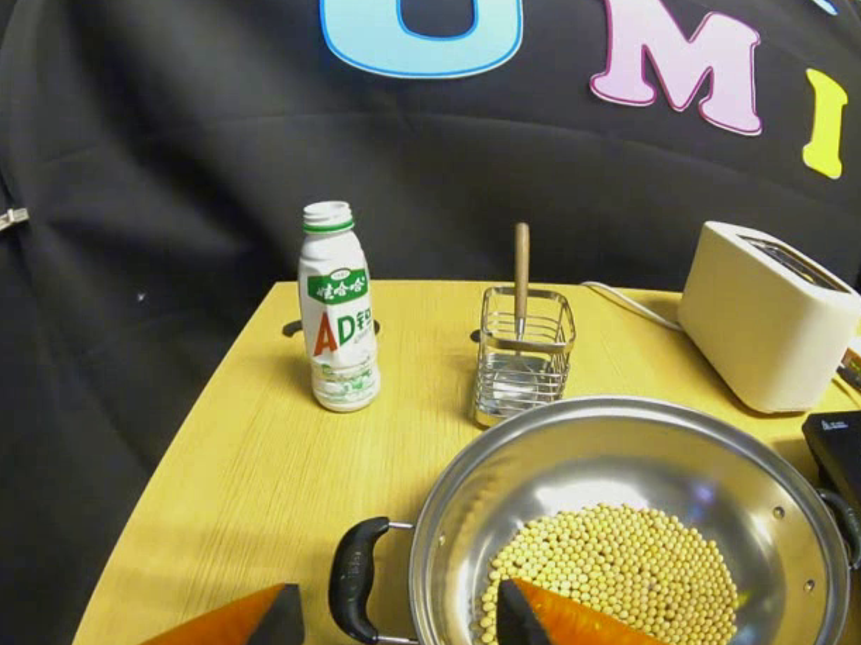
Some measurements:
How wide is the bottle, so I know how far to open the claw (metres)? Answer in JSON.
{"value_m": 0.057}
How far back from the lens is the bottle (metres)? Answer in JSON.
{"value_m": 0.334}
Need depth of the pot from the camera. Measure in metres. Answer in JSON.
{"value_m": 0.291}
